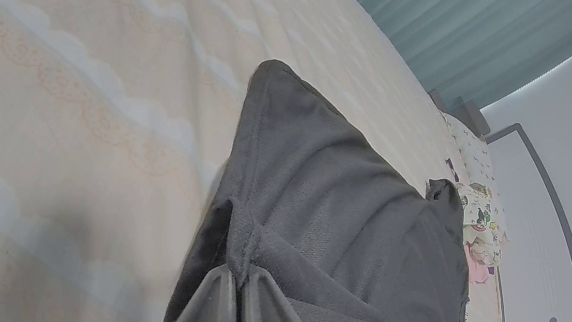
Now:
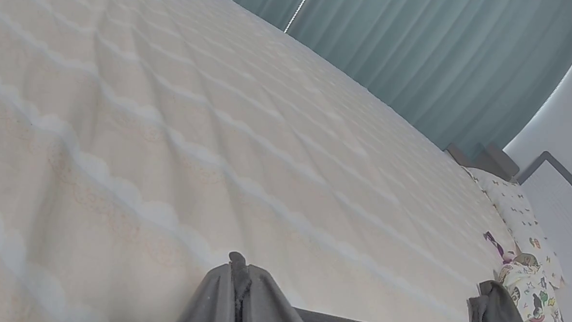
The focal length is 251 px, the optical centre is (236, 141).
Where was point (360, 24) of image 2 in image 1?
out of view
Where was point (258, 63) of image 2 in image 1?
out of view
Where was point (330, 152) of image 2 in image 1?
[341, 41]
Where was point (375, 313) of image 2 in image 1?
[369, 140]
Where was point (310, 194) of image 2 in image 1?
[329, 56]
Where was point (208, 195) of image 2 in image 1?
[273, 27]
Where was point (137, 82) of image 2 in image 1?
out of view
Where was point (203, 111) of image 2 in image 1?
out of view
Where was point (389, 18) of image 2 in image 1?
out of view
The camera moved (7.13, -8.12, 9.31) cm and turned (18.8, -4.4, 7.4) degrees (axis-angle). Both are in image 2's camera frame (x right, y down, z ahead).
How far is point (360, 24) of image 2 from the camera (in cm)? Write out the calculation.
Match in image 1: out of view, so can't triangulate
Estimated depth ≈ 125.3 cm
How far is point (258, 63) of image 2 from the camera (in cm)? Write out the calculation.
Match in image 1: out of view, so can't triangulate
Estimated depth ≈ 49.7 cm
